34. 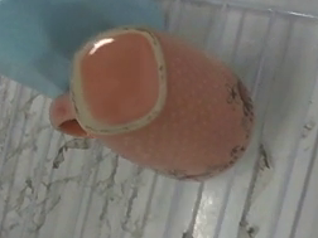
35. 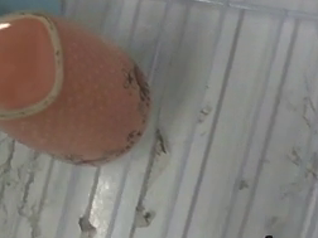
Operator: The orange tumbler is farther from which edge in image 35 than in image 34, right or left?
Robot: right
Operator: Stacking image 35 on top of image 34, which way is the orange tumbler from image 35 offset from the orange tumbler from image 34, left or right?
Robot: left
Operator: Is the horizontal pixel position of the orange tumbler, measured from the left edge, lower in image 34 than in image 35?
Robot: no
